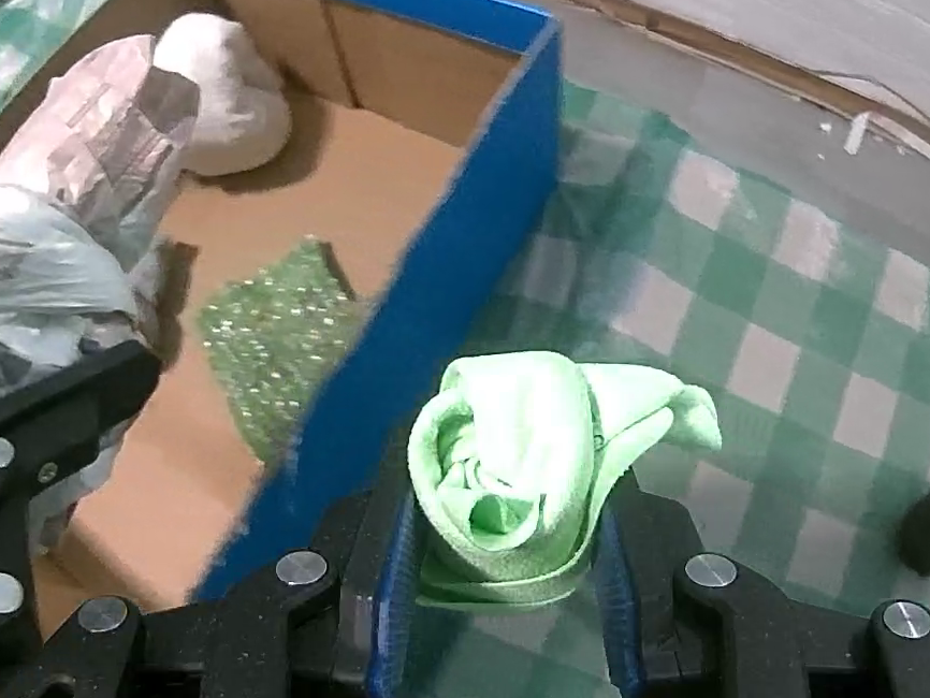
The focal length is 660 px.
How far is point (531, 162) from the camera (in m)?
0.28
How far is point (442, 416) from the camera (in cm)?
10.8
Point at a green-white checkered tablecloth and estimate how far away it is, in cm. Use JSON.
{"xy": [803, 316], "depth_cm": 30.0}
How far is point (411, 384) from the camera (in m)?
0.25
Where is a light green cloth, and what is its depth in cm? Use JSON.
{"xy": [524, 445], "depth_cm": 10.2}
